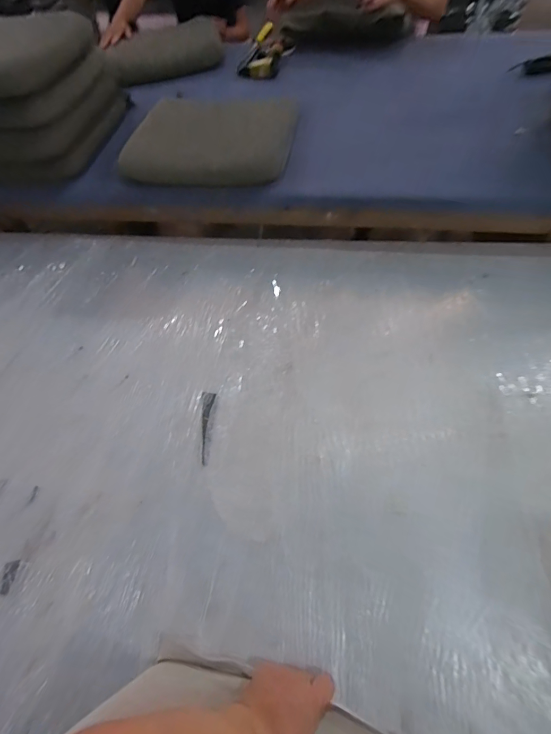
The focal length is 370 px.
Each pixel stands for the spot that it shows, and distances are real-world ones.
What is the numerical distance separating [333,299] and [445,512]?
52.0 cm

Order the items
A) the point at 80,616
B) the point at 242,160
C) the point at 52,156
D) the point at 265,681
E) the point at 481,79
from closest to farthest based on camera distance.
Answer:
the point at 265,681, the point at 80,616, the point at 242,160, the point at 52,156, the point at 481,79

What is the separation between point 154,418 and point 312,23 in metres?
1.43

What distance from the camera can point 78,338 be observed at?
91.0 cm

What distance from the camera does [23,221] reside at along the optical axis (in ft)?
4.41

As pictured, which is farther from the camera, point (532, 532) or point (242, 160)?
point (242, 160)

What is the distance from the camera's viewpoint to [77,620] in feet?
1.95

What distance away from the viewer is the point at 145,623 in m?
0.59

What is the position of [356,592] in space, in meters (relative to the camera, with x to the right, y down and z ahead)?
(0.129, 0.358, 0.590)

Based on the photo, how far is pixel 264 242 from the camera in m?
1.03

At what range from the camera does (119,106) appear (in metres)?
1.15

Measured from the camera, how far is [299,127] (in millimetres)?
1030

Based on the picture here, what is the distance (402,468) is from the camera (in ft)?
2.26

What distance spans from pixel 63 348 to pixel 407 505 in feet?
2.73

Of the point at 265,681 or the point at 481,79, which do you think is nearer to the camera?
the point at 265,681

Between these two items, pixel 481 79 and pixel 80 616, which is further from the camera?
pixel 481 79

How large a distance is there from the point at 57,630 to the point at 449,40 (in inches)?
75.65

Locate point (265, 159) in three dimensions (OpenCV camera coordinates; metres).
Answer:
(-0.026, -0.540, 0.968)

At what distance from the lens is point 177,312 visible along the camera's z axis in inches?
36.48

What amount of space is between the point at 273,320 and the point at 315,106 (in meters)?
0.72

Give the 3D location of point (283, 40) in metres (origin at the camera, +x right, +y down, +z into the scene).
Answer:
(0.028, -1.184, 1.344)

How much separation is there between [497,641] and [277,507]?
370 millimetres

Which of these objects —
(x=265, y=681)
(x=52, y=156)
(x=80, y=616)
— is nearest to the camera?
(x=265, y=681)
